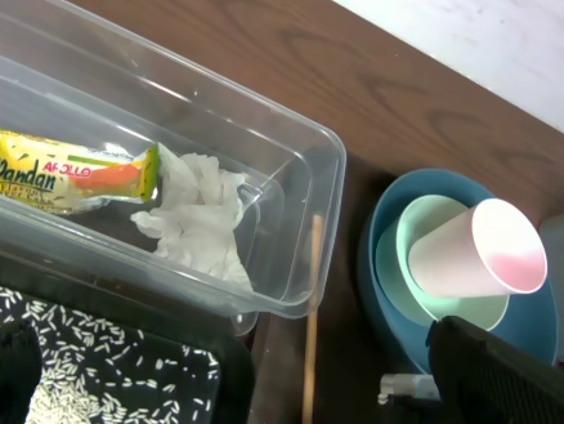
How far is the cup @ (479,258) from the end of the gripper fingers?
[a] 0.279 metres
[b] 0.060 metres
[c] 0.129 metres
[a] 0.279 metres
Compute the distance along the gripper's forward axis from the finger tips to the green bowl @ (430,210).
[a] 0.254 metres
[b] 0.053 metres
[c] 0.116 metres
[a] 0.254 metres
gripper has to go right for the green bowl @ (430,210)?
[a] Yes
[b] No
[a] Yes
